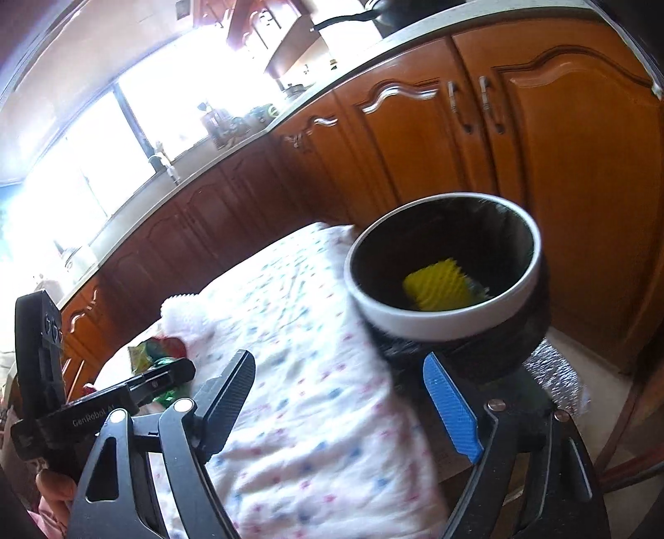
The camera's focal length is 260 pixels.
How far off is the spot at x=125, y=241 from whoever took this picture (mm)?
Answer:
1162
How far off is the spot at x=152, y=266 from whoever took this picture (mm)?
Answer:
1304
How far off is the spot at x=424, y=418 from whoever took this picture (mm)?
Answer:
177
